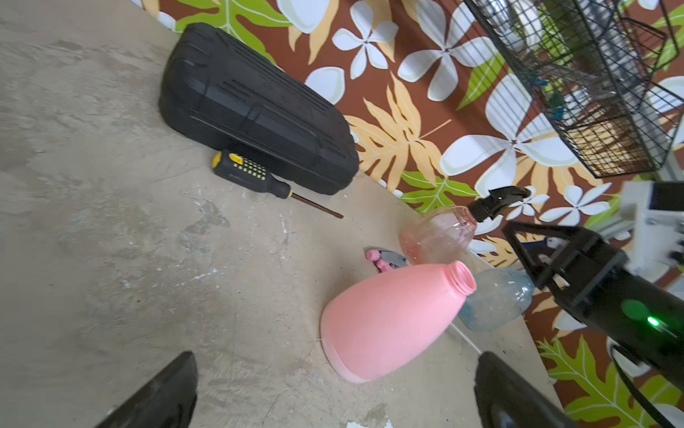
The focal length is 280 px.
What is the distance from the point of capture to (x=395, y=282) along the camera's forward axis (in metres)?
0.25

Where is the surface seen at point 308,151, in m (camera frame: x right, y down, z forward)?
(-0.041, -0.071, 0.339)

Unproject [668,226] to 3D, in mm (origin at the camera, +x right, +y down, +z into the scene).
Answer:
(297, 10, 260)

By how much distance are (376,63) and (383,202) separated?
0.23m

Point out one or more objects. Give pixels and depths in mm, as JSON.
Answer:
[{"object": "black case", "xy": [259, 110], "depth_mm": 300}, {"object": "pink bottle", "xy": [389, 319], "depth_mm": 239}]

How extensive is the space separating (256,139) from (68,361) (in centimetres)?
22.6

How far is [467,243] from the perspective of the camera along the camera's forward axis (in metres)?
0.46

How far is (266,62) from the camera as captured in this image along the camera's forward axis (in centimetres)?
37.1

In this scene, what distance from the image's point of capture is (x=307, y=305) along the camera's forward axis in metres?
0.29

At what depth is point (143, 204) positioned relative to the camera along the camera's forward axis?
234mm

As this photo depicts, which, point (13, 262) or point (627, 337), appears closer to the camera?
point (13, 262)

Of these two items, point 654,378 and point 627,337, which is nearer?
point 627,337

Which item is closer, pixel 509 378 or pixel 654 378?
pixel 509 378

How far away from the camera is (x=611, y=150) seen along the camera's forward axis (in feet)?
1.82

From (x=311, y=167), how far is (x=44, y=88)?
25.0cm

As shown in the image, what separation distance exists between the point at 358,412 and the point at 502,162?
526 mm

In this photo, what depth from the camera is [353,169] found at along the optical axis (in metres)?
0.39

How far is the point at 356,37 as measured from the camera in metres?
0.43
